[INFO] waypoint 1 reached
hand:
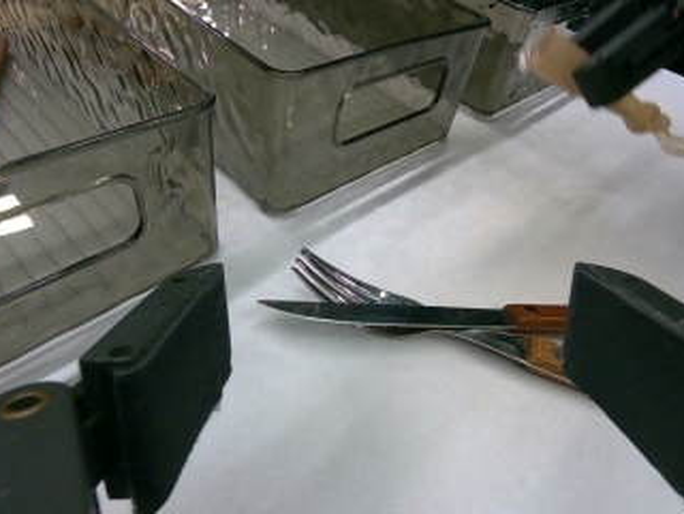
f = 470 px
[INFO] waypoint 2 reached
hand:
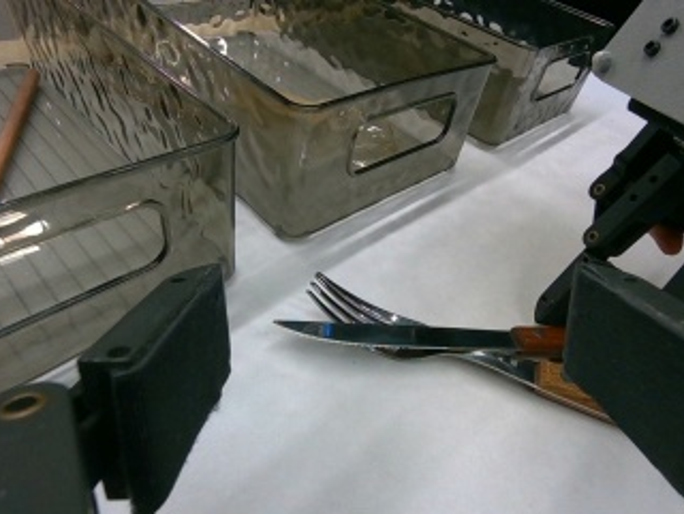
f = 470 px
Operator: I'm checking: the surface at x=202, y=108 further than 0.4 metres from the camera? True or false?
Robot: False.
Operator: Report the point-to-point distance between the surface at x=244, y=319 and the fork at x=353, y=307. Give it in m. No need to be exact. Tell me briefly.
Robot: approx 0.05 metres
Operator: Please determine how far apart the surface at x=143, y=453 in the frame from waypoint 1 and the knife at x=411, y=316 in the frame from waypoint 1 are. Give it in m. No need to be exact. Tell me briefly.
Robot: It's about 0.14 metres.
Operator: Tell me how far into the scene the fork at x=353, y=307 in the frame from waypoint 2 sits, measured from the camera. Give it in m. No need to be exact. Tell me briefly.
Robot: Around 0.21 metres.
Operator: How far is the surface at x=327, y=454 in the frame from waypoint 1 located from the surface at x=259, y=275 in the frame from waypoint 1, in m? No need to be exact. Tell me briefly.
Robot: roughly 0.08 metres
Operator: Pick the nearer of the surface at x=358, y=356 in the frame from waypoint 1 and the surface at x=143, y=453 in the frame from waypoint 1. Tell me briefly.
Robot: The surface at x=143, y=453 in the frame from waypoint 1 is nearer the lens.
